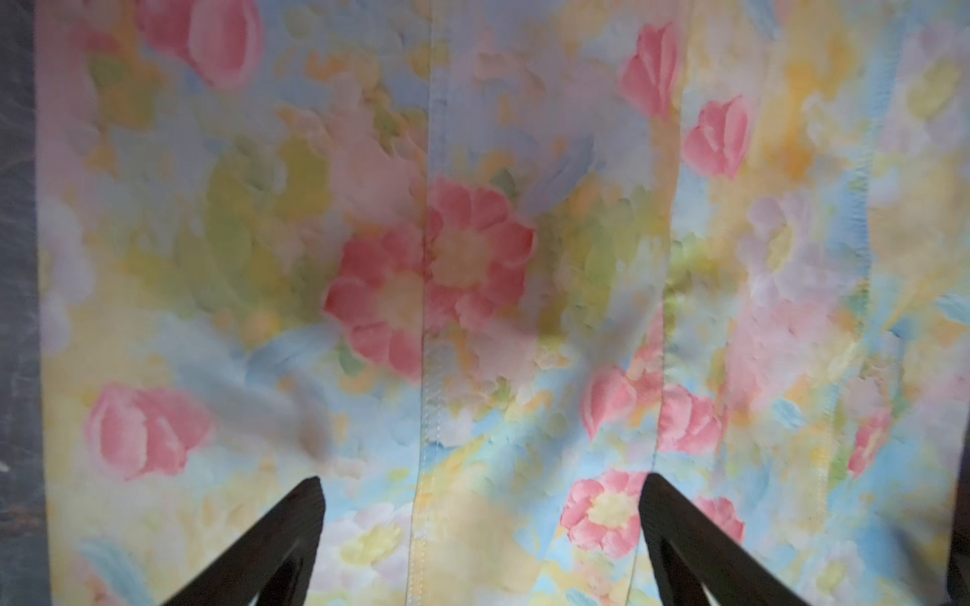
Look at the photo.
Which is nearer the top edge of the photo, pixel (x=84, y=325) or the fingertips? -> Pixel (x=84, y=325).
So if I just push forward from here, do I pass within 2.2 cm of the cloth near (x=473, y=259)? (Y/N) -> N.
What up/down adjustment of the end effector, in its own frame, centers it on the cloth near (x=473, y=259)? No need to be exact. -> Up 5 cm.
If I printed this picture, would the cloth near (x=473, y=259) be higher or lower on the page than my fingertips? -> Higher.
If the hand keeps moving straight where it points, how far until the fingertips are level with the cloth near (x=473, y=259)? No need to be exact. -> 5 cm.
